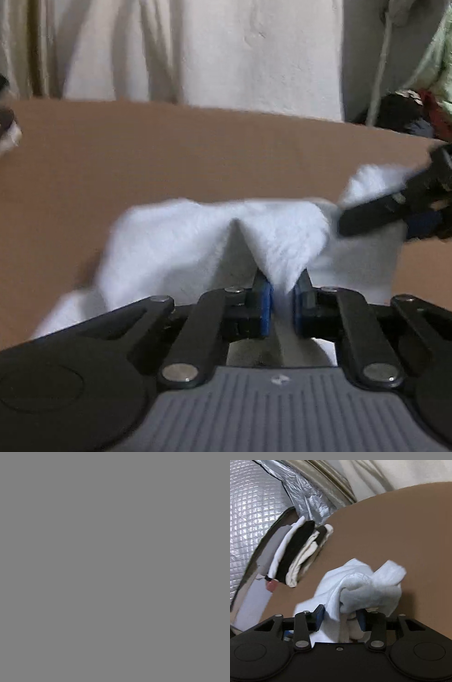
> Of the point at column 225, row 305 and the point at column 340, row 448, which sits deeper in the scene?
The point at column 225, row 305
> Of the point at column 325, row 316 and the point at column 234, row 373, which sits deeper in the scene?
The point at column 325, row 316
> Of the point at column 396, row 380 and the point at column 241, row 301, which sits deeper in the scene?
The point at column 241, row 301
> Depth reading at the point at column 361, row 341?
0.07 meters
